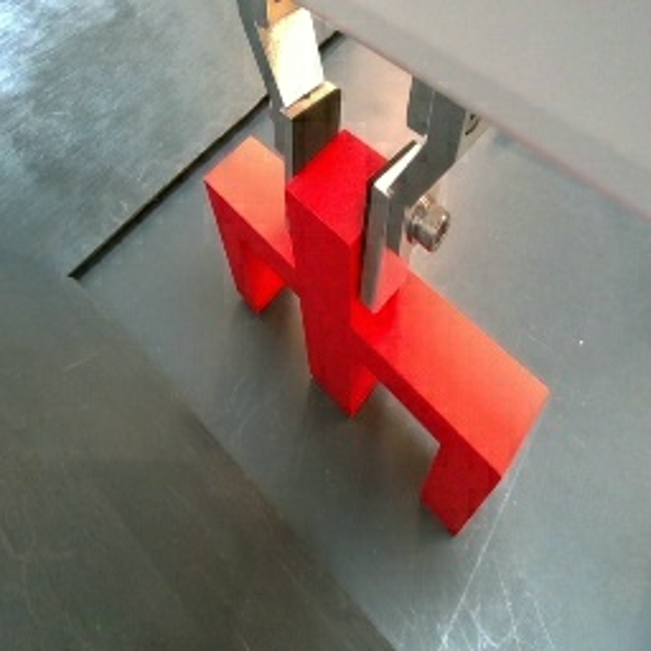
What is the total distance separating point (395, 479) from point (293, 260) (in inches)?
3.62

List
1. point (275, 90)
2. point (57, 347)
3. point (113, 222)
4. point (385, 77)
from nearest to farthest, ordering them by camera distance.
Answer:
point (275, 90) < point (57, 347) < point (113, 222) < point (385, 77)

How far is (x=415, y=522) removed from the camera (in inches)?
7.15

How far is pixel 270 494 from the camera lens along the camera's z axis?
19.3cm

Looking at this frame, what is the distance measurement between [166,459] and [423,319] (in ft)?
0.384

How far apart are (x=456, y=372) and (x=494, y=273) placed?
10.9cm

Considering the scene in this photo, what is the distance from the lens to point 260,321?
0.779 feet

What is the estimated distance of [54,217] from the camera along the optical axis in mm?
252

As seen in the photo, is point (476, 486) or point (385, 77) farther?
point (385, 77)

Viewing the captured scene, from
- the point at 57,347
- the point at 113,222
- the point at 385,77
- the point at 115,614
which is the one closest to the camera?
the point at 115,614

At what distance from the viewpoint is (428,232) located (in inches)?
4.81

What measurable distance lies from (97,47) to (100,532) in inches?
9.76

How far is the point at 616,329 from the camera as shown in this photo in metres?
0.217

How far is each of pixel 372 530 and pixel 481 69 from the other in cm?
15.6

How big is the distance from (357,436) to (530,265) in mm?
135

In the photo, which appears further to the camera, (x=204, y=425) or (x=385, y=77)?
(x=385, y=77)

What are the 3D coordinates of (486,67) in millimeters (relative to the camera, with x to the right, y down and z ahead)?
(26, -30, 61)

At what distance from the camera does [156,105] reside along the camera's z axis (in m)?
0.283

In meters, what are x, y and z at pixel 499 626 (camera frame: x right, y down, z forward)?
(0.075, 0.092, 0.162)

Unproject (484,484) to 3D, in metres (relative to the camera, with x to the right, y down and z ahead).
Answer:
(0.061, 0.043, 0.145)

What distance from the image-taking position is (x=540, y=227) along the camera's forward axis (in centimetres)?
25.2

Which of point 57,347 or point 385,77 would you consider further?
point 385,77

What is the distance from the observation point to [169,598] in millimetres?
123
